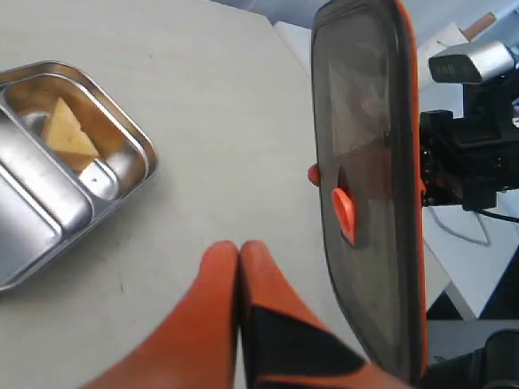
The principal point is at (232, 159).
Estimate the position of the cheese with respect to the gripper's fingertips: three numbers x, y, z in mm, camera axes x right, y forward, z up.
(-163, 299, 53)
